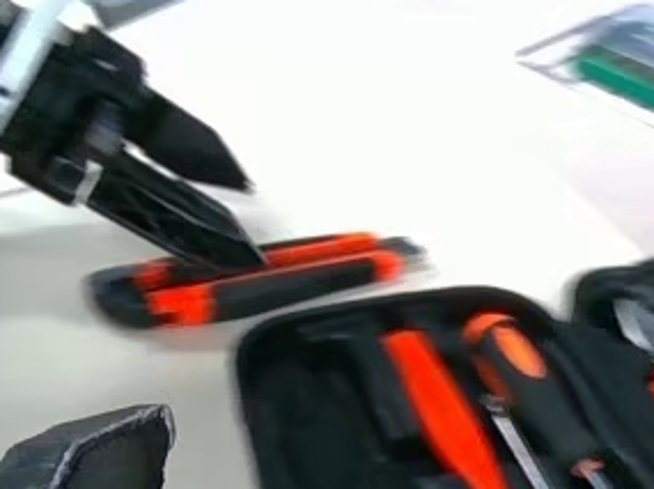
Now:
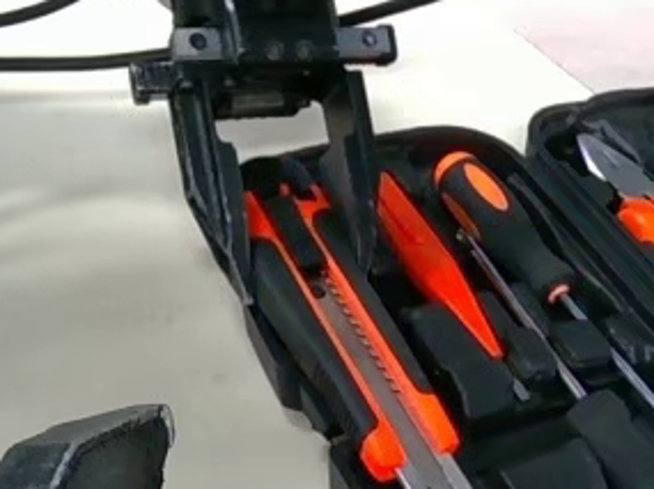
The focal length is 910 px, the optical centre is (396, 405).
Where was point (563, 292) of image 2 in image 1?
[591, 470]
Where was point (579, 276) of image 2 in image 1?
[610, 453]
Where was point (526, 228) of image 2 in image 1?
[557, 397]
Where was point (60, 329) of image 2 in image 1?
hidden
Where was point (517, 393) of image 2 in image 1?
out of view
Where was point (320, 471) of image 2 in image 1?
out of view
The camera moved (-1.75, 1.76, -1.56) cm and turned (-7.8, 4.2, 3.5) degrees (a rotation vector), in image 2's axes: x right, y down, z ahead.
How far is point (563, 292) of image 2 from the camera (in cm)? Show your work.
In image 1: (591, 470)
Lens distortion: small
Corrected for the turn = (591, 470) rotated by (7.8, -4.2, -3.5) degrees = (522, 336)
Shift in y = 336 - 292 = 44 px
Pixels from centre = 336 - 405 = -69 px
Depth = (focal length · move down - pixels from centre · move ahead) / shift = (910 · 1.76 - (-69) · (-1.56)) / 44 = (1601.6 - 107.64) / 44 = 1493.96 / 44 = 34.0 cm
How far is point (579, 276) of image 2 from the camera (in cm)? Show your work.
In image 1: (610, 453)
Lens distortion: small
Corrected for the turn = (610, 453) rotated by (7.8, -4.2, -3.5) degrees = (540, 318)
Shift in y = 318 - 276 = 42 px
Pixels from centre = 318 - 405 = -87 px
Depth = (focal length · move down - pixels from centre · move ahead) / shift = (910 · 1.76 - (-87) · (-1.56)) / 42 = (1601.6 - 135.72) / 42 = 1465.88 / 42 = 34.9 cm
